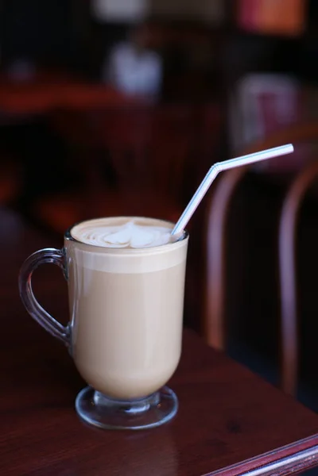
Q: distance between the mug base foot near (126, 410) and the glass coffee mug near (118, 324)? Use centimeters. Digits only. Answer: 6.7
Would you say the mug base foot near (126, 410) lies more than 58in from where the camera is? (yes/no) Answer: No.
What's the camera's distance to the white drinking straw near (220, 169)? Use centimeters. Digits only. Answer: 68.0
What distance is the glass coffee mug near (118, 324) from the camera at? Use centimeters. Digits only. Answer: 67.5
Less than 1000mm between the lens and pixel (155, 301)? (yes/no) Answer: Yes.
